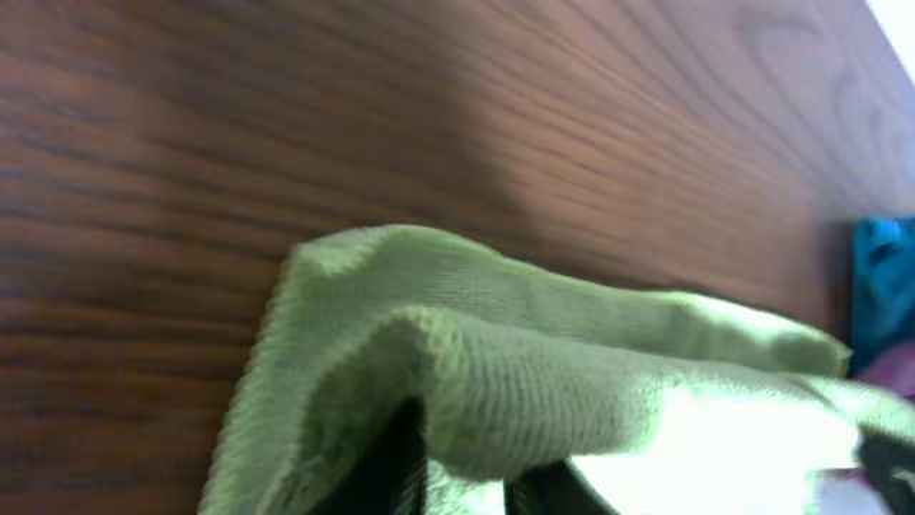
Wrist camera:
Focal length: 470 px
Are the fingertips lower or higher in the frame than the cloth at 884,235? Lower.
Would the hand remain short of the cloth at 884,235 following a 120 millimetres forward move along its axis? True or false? True.
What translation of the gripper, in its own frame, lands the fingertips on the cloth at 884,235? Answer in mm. 297 millimetres to the right, 55 millimetres down, 227 millimetres forward.
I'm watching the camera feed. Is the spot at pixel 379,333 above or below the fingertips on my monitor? Above.
